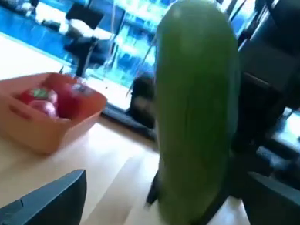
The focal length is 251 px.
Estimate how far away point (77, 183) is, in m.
0.09
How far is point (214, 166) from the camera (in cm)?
12.8
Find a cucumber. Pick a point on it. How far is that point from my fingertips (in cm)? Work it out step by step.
Where the fingertips would meet: pixel (158, 182), depth ≈ 11.0 cm
Cucumber: pixel (194, 112), depth ≈ 11.0 cm
Forward = object depth − fingertip depth = 11.0 − 11.0 = 0.0 cm
Right of the fingertips ≈ 1.6 cm
Down from the fingertips ≈ -3.1 cm
Distance = √(forward² + right² + down²) = √(0.0² + 1.6² + (-3.1)²) = 3.5 cm
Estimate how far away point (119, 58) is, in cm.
307.8
